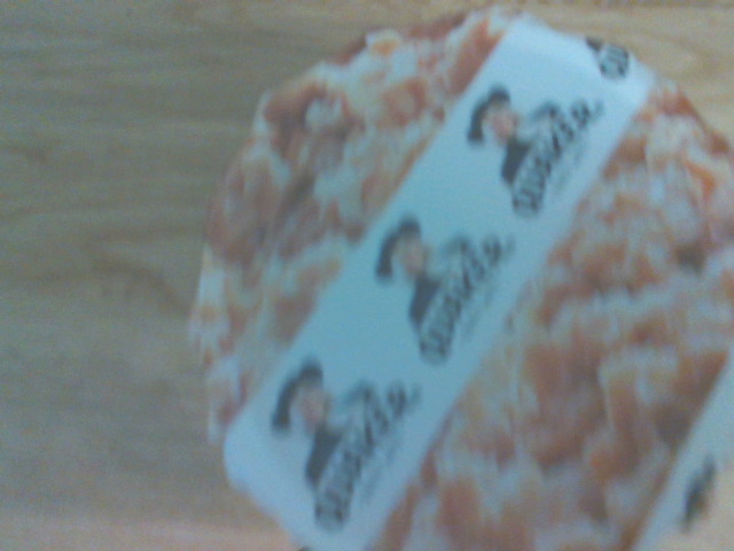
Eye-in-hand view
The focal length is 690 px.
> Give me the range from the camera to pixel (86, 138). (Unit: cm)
Estimated at 22.5 cm.
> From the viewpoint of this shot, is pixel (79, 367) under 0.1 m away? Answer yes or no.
no
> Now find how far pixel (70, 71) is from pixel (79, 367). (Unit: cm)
approx 9.8 cm
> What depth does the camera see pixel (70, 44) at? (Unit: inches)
It's roughly 9.2 in from the lens.
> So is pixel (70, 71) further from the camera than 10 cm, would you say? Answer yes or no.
yes
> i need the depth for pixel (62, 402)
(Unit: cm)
Approximately 20.8 cm.
